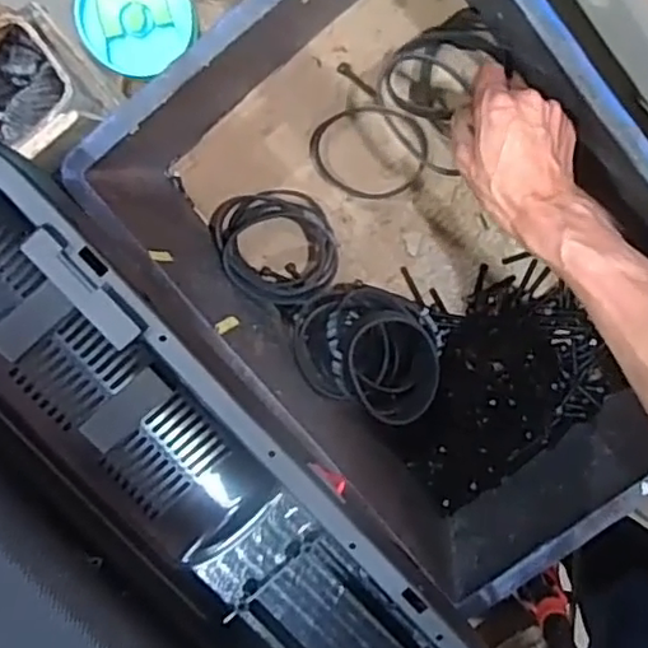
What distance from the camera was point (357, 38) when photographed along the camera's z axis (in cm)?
66.1

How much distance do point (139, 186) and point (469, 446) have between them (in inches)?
15.12

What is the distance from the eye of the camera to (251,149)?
2.301ft

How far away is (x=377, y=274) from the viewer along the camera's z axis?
0.716 meters

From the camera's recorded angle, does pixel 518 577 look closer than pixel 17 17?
Yes

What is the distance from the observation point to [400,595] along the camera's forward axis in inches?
15.67

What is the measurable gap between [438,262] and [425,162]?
0.096 meters

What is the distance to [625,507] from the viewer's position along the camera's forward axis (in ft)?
1.866

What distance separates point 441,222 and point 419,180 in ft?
0.146

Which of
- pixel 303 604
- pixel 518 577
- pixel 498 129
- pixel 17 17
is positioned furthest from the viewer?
pixel 17 17

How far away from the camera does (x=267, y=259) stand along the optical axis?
0.717 meters

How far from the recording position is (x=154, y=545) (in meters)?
0.446

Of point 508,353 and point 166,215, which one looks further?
point 508,353

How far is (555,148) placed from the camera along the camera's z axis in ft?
1.740

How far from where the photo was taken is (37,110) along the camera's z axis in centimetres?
66.9

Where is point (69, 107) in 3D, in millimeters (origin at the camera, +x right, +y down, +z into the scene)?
(-213, -183, 641)

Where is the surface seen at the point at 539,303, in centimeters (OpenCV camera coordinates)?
(20.5, -1.9, 69.6)

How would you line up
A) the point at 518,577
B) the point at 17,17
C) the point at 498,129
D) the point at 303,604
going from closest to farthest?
the point at 303,604
the point at 498,129
the point at 518,577
the point at 17,17

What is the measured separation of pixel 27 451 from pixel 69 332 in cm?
7.2

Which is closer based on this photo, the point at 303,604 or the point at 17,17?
the point at 303,604

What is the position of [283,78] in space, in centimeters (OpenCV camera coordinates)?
(-3.7, -22.4, 67.9)

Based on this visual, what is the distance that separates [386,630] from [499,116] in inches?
13.73

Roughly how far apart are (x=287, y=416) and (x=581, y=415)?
0.961ft
